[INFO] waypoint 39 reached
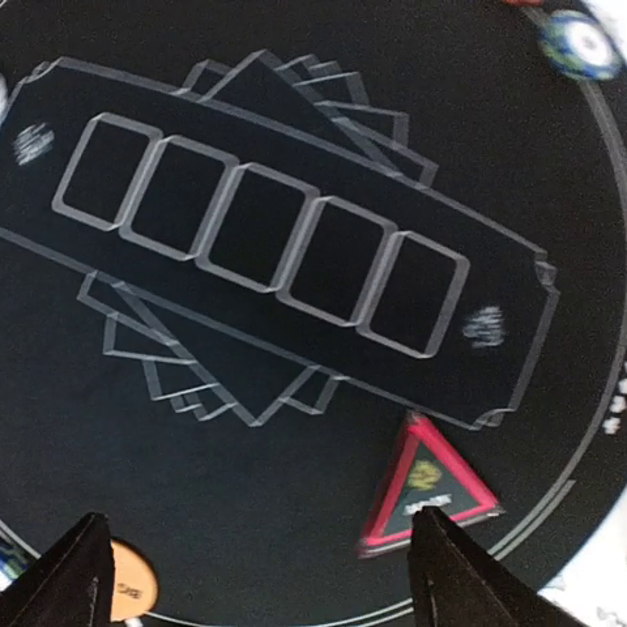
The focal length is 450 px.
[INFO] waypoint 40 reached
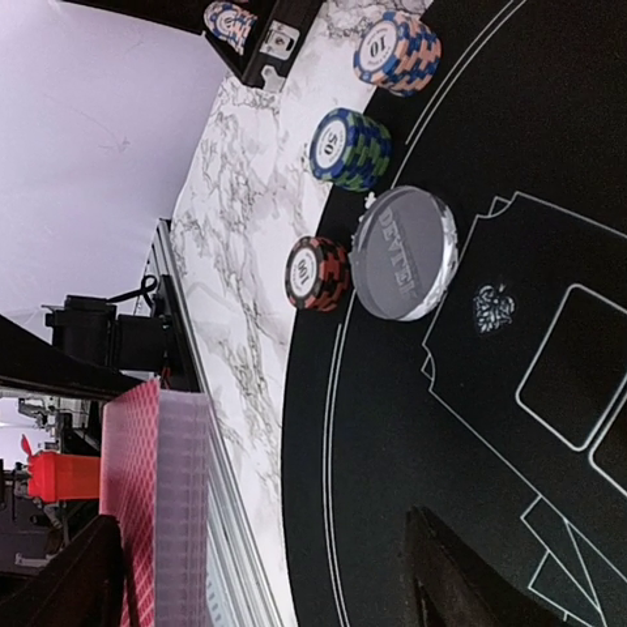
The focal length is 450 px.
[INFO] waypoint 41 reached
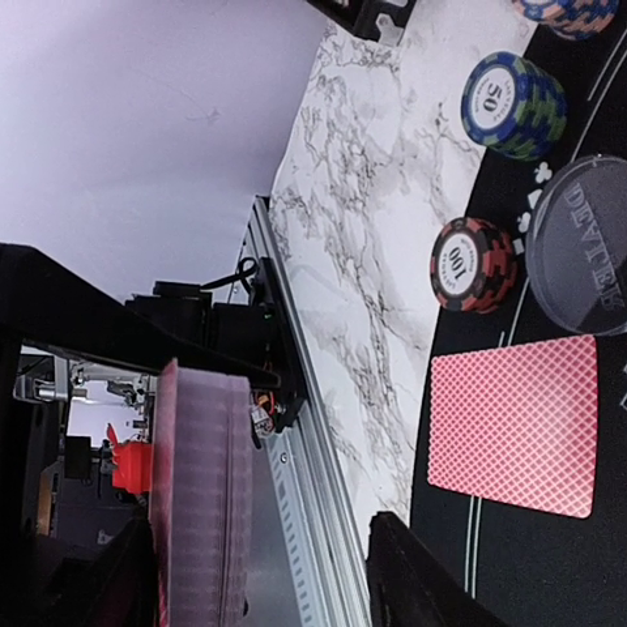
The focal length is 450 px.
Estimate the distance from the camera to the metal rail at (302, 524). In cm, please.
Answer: 34.8 cm
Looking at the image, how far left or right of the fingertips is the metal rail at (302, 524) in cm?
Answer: Right by 3.7 cm
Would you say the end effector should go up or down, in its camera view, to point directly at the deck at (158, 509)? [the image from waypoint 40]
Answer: Up
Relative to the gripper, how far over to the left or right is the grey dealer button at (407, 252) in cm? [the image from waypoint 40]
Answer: Right by 6.3 cm
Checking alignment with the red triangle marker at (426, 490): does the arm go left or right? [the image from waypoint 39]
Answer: Right
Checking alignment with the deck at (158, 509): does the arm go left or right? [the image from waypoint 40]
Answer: Left
